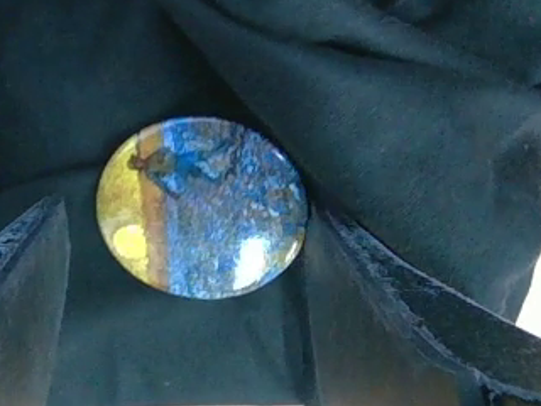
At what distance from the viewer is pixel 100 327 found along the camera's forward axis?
163 mm

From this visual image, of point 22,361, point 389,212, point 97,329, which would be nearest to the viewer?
point 22,361

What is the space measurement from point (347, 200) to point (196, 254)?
36mm

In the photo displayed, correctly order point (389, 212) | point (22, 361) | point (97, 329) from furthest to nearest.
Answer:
point (97, 329)
point (389, 212)
point (22, 361)

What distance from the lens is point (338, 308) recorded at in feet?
0.39

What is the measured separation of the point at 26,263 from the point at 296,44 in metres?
0.05

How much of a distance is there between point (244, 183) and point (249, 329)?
4.6cm

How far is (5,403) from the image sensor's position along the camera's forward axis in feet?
0.31

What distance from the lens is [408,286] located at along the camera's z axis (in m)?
0.10

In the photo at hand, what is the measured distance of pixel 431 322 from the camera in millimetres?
92

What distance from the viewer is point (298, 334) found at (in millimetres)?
177

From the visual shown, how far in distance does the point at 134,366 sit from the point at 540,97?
105 mm

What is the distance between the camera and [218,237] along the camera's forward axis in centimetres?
14.7

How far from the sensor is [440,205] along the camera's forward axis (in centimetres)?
12.3

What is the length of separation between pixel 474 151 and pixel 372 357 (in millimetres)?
44

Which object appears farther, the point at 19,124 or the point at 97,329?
the point at 97,329

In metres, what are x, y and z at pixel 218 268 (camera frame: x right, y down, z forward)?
(-0.011, 0.013, 0.149)

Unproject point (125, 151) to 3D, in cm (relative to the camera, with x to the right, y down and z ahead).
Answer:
(-2.8, -1.0, 14.1)

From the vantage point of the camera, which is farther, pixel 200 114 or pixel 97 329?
pixel 97 329

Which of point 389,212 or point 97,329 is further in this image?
point 97,329

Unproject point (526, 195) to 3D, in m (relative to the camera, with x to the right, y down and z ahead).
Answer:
(0.044, -0.002, 0.133)

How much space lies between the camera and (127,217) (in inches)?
5.68
